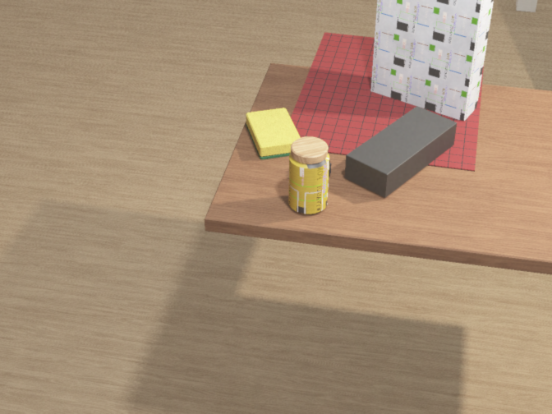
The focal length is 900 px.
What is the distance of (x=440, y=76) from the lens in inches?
63.35

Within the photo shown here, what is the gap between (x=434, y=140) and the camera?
4.932 ft

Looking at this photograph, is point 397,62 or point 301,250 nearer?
point 397,62

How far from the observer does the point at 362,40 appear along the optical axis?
1.880 metres

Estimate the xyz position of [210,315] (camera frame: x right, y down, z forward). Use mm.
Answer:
(-166, 275, 2298)

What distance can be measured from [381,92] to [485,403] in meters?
0.812

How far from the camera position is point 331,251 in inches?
98.10

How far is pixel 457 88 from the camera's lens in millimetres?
1602

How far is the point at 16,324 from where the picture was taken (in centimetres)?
227.4

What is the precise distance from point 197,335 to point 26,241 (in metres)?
0.620

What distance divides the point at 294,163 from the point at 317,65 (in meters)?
0.483

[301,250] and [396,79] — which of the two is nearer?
[396,79]

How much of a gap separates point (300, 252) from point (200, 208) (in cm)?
35.0

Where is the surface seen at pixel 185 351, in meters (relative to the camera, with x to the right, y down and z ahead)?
(-0.221, 0.351, 2.200)

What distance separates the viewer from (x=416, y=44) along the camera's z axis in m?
1.602

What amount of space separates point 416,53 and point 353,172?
28.9 cm

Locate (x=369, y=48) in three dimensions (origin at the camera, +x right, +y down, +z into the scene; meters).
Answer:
(0.192, -0.328, 1.854)

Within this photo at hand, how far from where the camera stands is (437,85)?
1.622 metres

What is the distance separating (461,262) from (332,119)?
0.406 m

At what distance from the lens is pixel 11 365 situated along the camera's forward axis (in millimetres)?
2165
